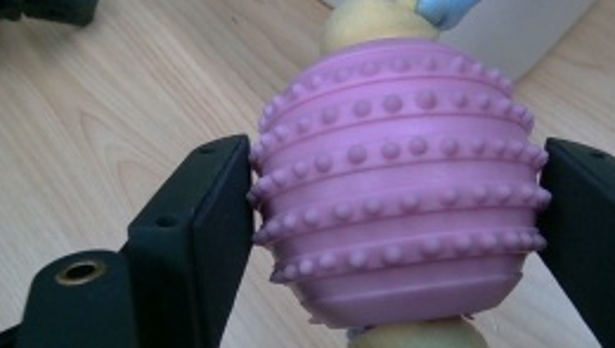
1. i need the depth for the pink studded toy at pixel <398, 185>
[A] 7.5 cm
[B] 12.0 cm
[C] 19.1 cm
A
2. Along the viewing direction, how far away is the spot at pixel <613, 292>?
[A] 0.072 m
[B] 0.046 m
A
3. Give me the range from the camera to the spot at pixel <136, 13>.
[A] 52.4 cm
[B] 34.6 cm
B
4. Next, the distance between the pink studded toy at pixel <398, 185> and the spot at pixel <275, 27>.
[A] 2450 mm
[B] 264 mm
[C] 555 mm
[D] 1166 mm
B
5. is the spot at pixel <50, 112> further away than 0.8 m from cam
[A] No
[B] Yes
A
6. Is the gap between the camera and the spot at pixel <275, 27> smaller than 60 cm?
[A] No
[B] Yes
B
